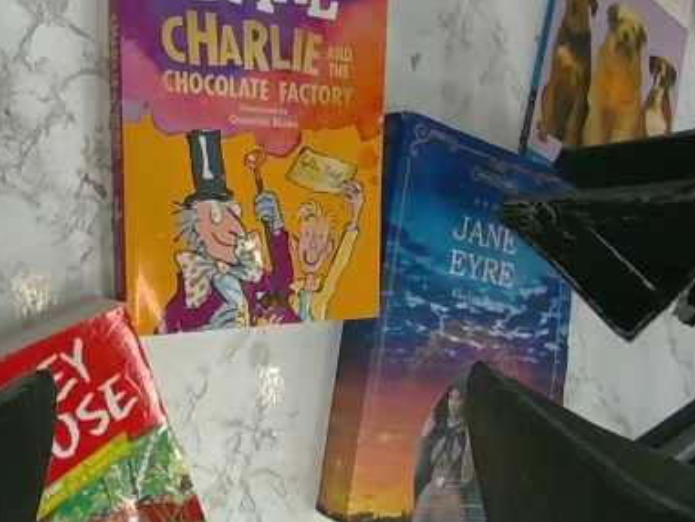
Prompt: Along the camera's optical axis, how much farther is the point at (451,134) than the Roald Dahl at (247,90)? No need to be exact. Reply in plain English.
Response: Looks like 0.08 m.

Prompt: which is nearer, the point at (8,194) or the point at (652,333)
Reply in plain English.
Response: The point at (8,194) is in front.

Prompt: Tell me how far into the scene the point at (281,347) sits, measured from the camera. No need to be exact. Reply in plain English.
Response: The camera is 0.35 m from the point at (281,347).

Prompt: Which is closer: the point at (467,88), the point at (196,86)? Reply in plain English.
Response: The point at (196,86) is the nearer one.

